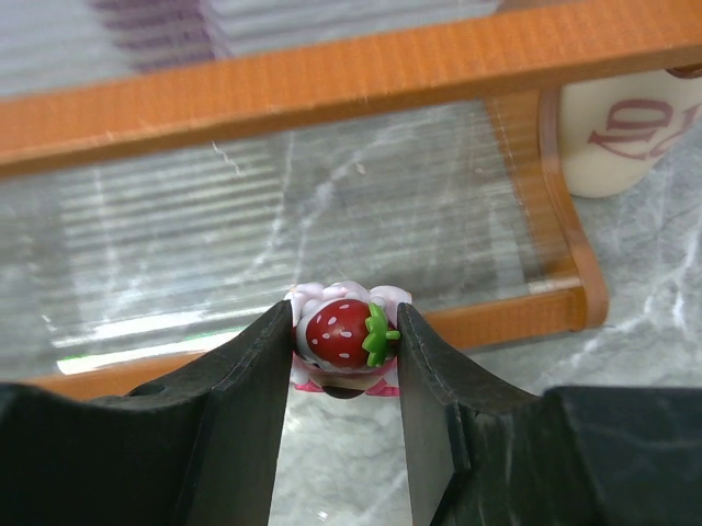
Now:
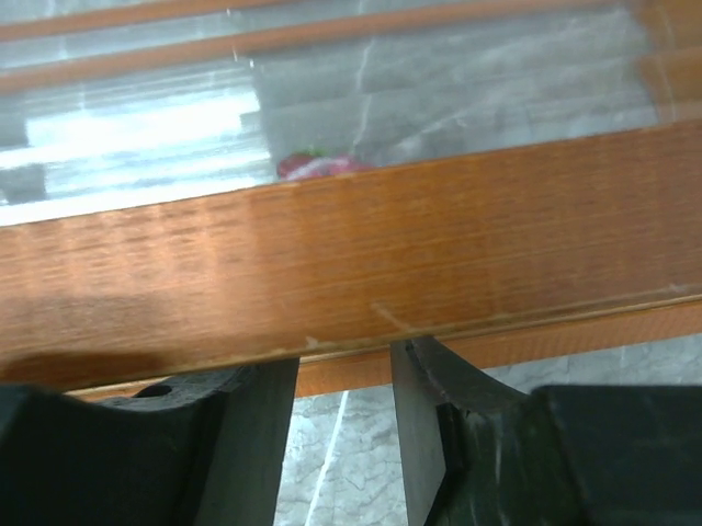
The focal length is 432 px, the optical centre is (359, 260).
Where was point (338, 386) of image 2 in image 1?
hidden
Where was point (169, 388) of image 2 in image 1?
on the gripper
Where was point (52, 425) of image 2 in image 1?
on the gripper
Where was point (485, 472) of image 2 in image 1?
on the gripper
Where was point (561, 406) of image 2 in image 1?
on the gripper
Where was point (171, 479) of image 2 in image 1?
on the gripper
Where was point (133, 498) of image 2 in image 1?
on the gripper
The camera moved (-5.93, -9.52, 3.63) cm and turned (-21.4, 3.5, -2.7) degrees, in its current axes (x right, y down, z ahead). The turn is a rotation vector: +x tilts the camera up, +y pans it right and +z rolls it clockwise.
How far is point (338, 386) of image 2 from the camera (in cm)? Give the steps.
In image 1: hidden, so can't triangulate
Depth by eye ≈ 19.4 cm
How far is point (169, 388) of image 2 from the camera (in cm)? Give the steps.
In image 1: it moves with the camera, so can't triangulate
Depth by eye ≈ 7.7 cm
